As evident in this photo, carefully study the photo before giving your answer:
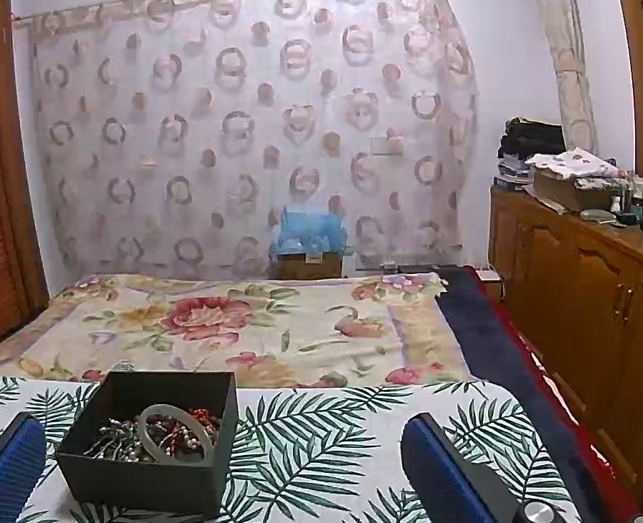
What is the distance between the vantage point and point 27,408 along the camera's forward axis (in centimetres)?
39.7

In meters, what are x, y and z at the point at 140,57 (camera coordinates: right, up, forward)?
(-0.864, 1.064, 1.941)

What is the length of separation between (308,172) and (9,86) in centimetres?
165.9

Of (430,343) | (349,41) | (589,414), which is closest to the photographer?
(430,343)

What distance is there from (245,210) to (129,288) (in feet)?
2.90

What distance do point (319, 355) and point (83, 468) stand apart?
83.0cm

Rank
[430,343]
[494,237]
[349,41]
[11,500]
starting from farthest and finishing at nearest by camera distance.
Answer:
[494,237], [349,41], [430,343], [11,500]

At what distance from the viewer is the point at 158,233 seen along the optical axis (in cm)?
220.2

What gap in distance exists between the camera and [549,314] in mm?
1680

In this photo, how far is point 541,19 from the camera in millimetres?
1983

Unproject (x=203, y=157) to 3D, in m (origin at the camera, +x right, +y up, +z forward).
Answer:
(-0.576, 0.531, 2.116)

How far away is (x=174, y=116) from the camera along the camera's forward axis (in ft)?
6.70

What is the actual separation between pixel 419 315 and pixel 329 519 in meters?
1.06

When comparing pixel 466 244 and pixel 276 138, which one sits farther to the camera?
pixel 466 244

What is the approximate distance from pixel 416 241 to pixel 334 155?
604mm

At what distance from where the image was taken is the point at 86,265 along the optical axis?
2.22 meters

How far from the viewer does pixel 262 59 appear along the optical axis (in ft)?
6.58

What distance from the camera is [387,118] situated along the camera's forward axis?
2.11 meters

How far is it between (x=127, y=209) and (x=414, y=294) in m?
1.55

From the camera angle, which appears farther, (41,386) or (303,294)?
(303,294)

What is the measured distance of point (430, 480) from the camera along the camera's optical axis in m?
0.10

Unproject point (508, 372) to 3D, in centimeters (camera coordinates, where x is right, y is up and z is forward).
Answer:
(46.3, -25.2, 97.8)

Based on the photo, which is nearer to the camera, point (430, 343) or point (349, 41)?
point (430, 343)
